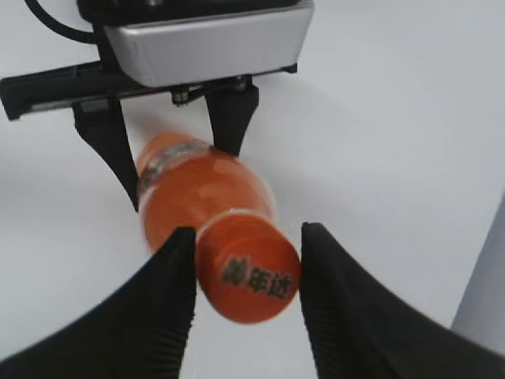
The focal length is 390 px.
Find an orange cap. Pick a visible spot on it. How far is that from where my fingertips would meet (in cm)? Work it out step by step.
Where the fingertips would meet: pixel (250, 256), depth ≈ 12.1 cm
Orange cap: pixel (248, 264), depth ≈ 11.2 cm
Ahead = object depth - fingertip depth = 11.2 - 12.1 = -0.9 cm
Right of the fingertips ≈ -0.1 cm
Down from the fingertips ≈ 0.0 cm
Total distance = √(ahead² + right² + down²) = √((-0.9)² + (-0.1)² + 0.0²) = 0.9 cm
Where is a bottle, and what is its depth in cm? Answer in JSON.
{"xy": [195, 185], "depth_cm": 16.4}
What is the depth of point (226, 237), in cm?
11.4
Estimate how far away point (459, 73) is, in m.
0.433
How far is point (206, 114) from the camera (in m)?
0.350
